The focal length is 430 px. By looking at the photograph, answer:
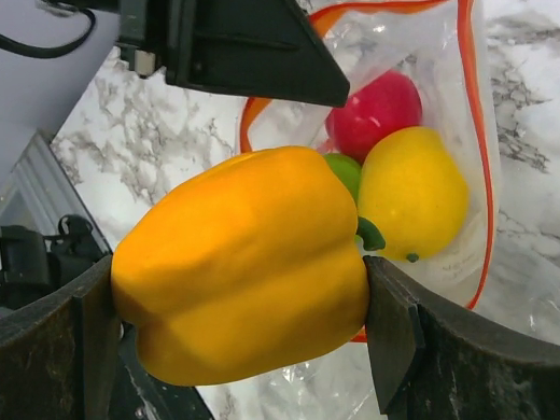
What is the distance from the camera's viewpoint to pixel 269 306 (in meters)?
0.12

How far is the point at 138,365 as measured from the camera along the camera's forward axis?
491 mm

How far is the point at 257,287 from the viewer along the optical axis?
12.1 centimetres

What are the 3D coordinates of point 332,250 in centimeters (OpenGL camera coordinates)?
(1.5, -1.2, -12.7)

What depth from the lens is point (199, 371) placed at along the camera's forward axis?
0.12 m

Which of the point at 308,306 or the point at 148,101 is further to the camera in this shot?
the point at 148,101

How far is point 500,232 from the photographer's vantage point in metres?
0.34

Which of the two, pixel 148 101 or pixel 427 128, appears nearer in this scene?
pixel 427 128

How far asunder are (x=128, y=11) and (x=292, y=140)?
0.966 ft

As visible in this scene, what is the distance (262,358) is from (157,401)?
1.334 feet

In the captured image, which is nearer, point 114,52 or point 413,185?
point 413,185

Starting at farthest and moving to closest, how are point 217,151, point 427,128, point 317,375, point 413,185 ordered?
point 217,151
point 317,375
point 427,128
point 413,185

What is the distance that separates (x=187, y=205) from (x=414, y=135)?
0.703 feet

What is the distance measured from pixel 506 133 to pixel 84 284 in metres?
0.34

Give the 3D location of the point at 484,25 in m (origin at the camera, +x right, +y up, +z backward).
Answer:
(0.166, 0.150, -0.347)

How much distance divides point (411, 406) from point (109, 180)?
548 mm

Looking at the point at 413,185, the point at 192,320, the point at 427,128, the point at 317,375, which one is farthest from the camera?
the point at 317,375

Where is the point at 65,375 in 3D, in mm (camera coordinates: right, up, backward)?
(-50, -38, -95)

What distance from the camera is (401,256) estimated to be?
11.60 inches

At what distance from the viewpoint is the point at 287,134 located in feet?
1.46

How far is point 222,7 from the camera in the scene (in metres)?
0.18

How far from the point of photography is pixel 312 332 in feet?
0.42

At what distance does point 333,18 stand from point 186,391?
403mm
